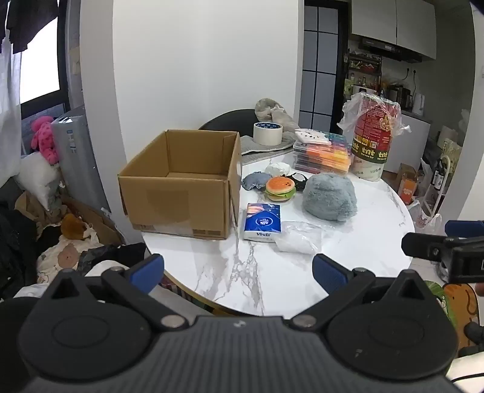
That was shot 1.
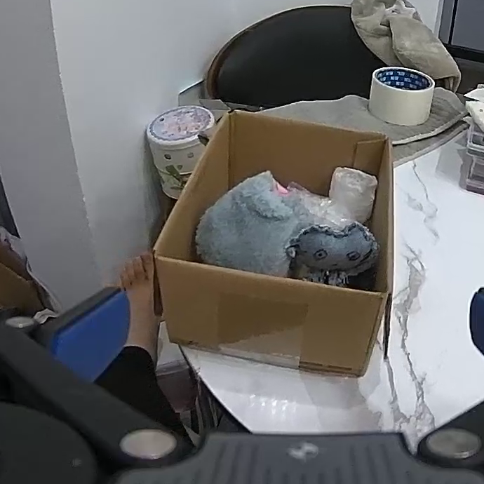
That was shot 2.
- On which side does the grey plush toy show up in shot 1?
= right
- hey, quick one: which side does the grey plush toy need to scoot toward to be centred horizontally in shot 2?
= left
